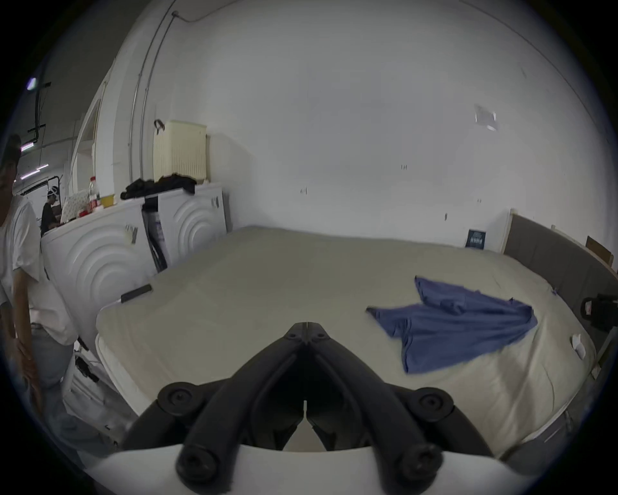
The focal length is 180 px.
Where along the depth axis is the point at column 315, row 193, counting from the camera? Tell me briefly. The z-distance from the camera to the point at column 315, row 193 is 117.1 centimeters.
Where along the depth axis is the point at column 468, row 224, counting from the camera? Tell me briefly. The z-distance from the camera to the point at column 468, row 224 is 95.5 centimeters.
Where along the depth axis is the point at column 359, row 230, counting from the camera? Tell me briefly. The z-distance from the camera to the point at column 359, row 230 is 118.4 centimeters.
